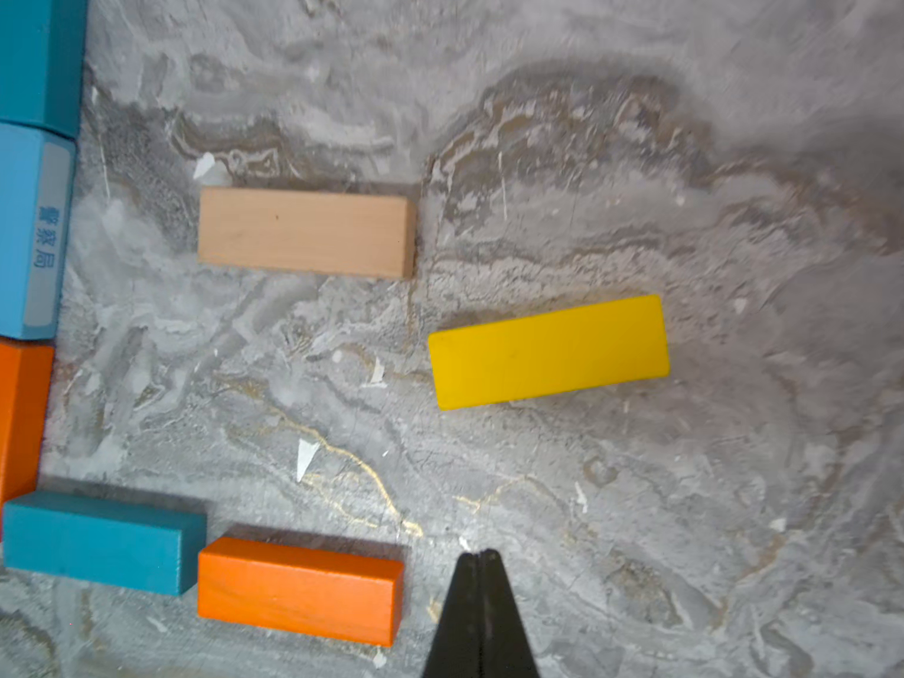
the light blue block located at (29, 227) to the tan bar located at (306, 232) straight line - 13 cm
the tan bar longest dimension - 9 cm
